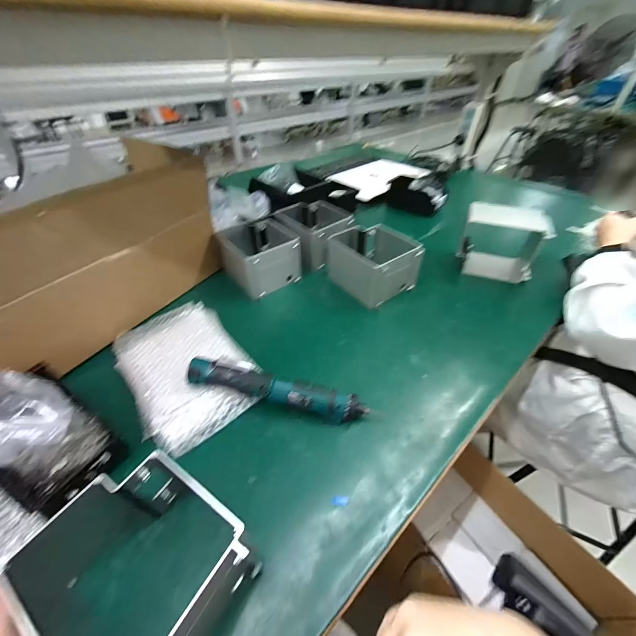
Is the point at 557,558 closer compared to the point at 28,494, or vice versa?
the point at 28,494

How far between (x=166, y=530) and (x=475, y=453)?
777mm

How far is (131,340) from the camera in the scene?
0.503 meters

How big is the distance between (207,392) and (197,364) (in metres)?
0.045

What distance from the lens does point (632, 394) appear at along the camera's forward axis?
508mm

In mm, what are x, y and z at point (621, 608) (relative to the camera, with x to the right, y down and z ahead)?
(594, 569, 564)

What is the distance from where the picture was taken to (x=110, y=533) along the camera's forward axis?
32.7 centimetres

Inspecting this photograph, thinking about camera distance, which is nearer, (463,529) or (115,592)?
(115,592)

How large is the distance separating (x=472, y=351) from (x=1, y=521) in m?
0.670

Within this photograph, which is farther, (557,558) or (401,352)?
(557,558)

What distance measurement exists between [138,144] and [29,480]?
0.564 meters

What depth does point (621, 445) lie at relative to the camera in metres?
0.545

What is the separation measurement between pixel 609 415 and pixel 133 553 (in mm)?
783

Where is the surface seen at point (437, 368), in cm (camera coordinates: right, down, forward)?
(20.0, 8.4, 48.3)

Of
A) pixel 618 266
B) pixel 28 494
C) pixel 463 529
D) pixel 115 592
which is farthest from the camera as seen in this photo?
pixel 463 529

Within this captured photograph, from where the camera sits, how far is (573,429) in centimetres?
58.8

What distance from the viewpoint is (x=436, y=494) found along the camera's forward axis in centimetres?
82.6

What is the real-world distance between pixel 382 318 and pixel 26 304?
59.0cm

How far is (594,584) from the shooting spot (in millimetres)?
601

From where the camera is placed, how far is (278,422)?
0.421 meters

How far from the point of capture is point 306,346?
533mm

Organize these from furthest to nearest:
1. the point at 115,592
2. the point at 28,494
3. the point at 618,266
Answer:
1. the point at 618,266
2. the point at 28,494
3. the point at 115,592

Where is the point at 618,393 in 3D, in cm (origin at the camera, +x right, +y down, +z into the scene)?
(54.9, 13.8, 52.7)
